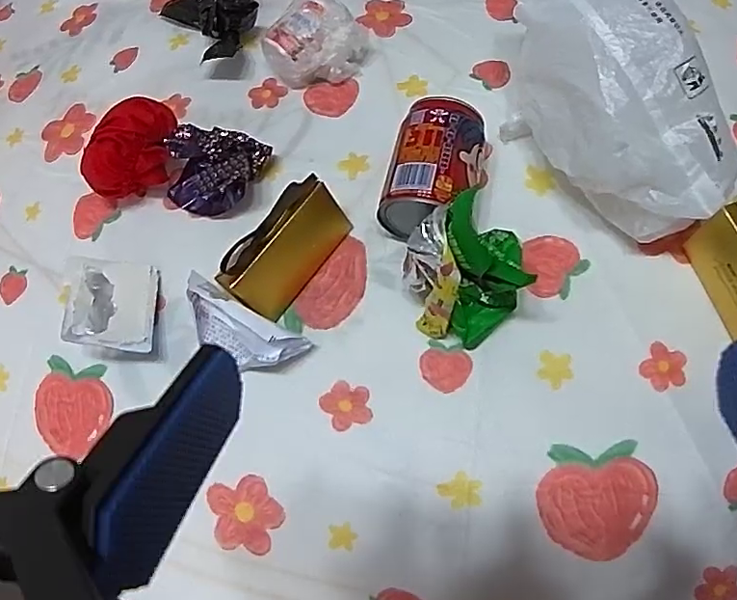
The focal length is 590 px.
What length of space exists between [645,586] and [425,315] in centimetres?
22.9

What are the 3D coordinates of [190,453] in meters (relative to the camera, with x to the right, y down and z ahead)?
(-0.033, 0.029, 0.104)

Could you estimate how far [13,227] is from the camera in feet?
1.578

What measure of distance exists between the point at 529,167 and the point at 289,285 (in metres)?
0.201

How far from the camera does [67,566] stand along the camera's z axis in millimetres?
67

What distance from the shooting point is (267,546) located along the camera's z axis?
0.360 meters

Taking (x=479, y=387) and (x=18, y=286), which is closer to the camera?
(x=479, y=387)

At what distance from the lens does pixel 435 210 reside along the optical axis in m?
0.340

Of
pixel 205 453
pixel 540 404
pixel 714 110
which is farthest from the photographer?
pixel 540 404

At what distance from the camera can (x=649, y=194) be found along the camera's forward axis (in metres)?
0.330

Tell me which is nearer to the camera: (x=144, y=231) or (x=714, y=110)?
(x=714, y=110)

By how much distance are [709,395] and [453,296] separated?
0.190m

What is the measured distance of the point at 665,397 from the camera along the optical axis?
0.354m

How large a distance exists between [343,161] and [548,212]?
0.164m

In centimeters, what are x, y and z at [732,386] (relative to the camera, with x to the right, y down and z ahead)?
(6.6, 1.9, 9.5)

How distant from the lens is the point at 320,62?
0.463 metres

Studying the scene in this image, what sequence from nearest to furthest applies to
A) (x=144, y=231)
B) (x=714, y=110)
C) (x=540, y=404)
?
(x=714, y=110)
(x=540, y=404)
(x=144, y=231)

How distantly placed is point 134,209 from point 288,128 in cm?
14.9

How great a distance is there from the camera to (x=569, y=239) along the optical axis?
405 millimetres

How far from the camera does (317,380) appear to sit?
0.396 meters

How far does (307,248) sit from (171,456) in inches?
12.51

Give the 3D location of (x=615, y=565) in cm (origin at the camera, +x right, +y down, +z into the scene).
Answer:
(14.3, 17.4, 32.2)

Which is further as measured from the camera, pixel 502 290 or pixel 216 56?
pixel 216 56
